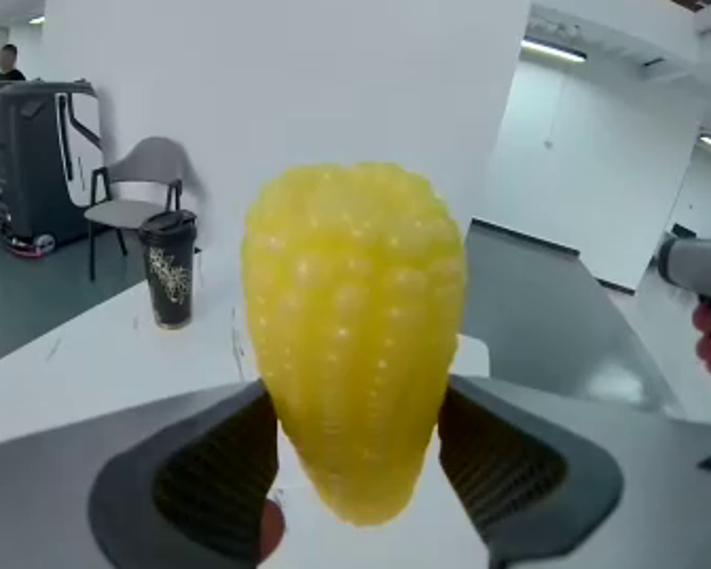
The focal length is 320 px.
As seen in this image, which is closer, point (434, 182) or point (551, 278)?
point (434, 182)

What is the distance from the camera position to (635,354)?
1.95 metres

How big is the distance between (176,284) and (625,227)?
14.836ft

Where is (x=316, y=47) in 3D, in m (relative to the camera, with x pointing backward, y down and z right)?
(-1.185, -1.062, -0.183)

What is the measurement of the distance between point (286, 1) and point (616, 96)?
3691 millimetres

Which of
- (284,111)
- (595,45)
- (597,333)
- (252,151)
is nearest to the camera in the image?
(284,111)

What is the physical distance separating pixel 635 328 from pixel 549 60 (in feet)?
9.90

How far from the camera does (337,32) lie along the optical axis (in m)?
1.13

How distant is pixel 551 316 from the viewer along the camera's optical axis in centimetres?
226.4

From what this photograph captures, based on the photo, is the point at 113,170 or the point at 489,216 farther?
the point at 489,216

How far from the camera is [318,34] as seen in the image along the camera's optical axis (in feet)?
3.79

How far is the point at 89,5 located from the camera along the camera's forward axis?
4.553 feet

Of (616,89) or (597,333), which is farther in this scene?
(616,89)

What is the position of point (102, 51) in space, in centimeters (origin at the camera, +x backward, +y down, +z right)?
(-152.7, -156.2, -183.6)

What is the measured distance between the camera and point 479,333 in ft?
6.42

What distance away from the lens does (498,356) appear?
1791 mm

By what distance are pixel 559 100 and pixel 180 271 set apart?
158.65 inches

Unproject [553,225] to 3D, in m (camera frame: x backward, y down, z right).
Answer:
(-3.470, -0.646, 2.409)

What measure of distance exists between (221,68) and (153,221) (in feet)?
4.74

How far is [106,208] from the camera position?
56.49 inches

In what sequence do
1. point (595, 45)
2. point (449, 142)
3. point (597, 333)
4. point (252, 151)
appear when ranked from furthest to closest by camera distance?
point (595, 45) > point (597, 333) > point (252, 151) > point (449, 142)

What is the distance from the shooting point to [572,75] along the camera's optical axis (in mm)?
2652

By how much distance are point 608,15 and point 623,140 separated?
1.69m
